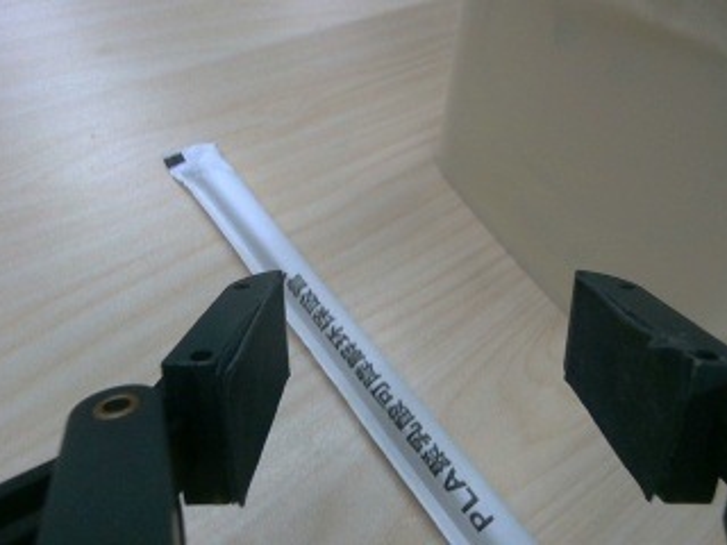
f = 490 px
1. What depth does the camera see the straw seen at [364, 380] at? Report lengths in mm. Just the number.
166
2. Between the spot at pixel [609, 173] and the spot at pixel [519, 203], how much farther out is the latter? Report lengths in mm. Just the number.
43
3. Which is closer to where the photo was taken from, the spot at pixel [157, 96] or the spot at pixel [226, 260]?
spot at pixel [226, 260]
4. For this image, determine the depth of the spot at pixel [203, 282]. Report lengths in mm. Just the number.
187
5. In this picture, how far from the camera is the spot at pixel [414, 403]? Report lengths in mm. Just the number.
162
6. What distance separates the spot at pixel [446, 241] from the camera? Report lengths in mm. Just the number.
204
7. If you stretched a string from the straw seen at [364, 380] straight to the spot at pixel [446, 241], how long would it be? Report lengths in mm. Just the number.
71
